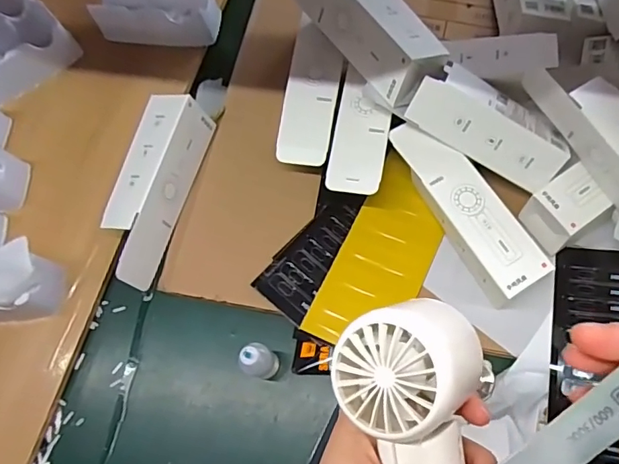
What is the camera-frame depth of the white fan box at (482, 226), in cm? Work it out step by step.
Opposite edges: (402, 124), (523, 291)
Actual size across the line of sight ≈ 24.5 cm
Size in pixels = sqrt((523 - 402)^2 + (291 - 124)^2) = 206 px
Focal length ≈ 500 px
Depth = focal length * actual size / size in pixels = 500 * 24.5 / 206 = 59.5 cm
